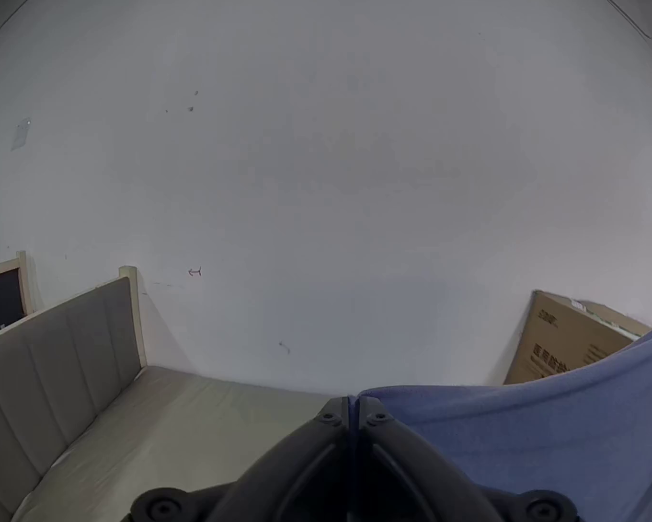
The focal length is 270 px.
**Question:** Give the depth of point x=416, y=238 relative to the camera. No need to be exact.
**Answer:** roughly 33 inches

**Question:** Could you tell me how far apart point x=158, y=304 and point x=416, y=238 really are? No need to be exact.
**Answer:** roughly 37 inches

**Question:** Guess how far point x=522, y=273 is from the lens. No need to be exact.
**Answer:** roughly 33 inches

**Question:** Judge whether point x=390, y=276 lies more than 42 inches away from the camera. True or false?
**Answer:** false

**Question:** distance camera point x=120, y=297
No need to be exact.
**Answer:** roughly 31 inches

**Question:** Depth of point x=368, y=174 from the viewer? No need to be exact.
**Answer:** roughly 32 inches

